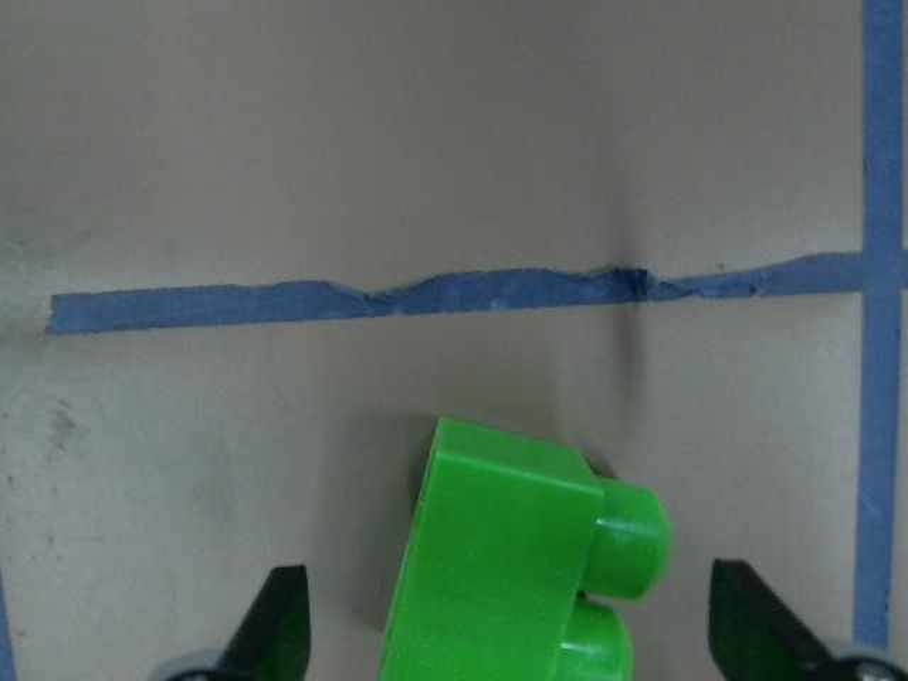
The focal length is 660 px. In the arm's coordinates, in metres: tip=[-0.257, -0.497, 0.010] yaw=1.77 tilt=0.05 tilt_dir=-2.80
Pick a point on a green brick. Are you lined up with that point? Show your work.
Green brick: pixel (498, 566)
Where the gripper would land: (505, 578)
Error right in the picture: about -0.002 m
Error up in the picture: about 0.010 m
Picture right, in the arm's axes = (cos(yaw), sin(yaw)) = (cos(1.77), sin(1.77)) = (-0.198, 0.980)
Picture up, in the arm's axes = (-sin(yaw), cos(yaw)) = (-0.980, -0.198)
Move = error right * picture right + error up * picture up = -0.002 * (-0.198, 0.980) + 0.010 * (-0.980, -0.198) = (-0.009, -0.004) m
New position = tip + move = (-0.257, -0.497) + (-0.009, -0.004) = (-0.266, -0.501) m
Distance to move = sqrt((-0.009)^2 + (-0.004)^2) = 0.010 m
Lined up (within 0.02 m)? 0.010 < 0.02, so yes
